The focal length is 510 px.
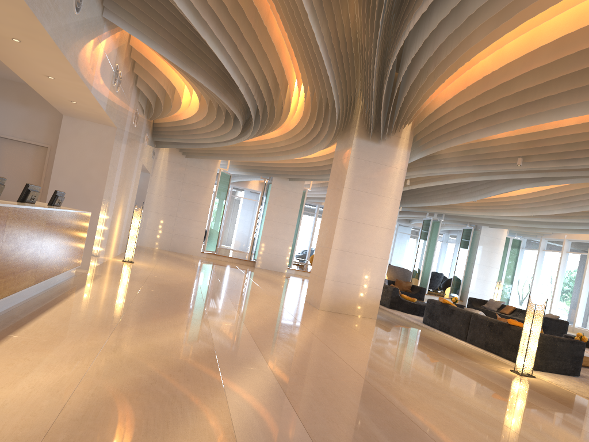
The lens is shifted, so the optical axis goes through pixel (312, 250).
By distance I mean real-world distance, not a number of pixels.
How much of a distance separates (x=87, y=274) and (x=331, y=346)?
4566 mm

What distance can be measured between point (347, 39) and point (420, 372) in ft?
13.8

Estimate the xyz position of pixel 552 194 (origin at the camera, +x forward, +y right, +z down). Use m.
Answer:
(13.87, 6.53, -1.53)

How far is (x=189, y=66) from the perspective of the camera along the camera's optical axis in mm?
8029

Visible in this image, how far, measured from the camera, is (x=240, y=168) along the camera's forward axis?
2040 centimetres

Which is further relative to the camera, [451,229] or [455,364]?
[451,229]

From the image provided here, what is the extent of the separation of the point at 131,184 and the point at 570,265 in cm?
1655

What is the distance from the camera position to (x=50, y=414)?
2.86 meters

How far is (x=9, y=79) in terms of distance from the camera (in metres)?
8.77

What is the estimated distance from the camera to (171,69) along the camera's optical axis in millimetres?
10212

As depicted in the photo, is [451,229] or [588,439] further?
[451,229]

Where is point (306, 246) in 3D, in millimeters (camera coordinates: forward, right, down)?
(27841, -289, -242)

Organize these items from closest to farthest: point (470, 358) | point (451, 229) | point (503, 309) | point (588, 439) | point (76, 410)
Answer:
point (76, 410)
point (588, 439)
point (470, 358)
point (503, 309)
point (451, 229)

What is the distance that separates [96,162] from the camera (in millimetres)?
9075

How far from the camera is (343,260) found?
10.3 m

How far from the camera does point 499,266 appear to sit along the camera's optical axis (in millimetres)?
22064

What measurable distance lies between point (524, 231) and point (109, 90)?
62.2 ft

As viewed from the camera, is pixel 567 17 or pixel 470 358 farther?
pixel 470 358

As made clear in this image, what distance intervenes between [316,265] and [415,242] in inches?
758

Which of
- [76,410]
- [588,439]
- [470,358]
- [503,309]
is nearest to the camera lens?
[76,410]

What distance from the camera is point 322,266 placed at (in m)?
10.6

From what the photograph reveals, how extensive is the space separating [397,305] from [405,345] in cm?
543

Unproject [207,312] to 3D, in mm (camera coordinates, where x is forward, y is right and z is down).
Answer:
(7228, -1477, 883)
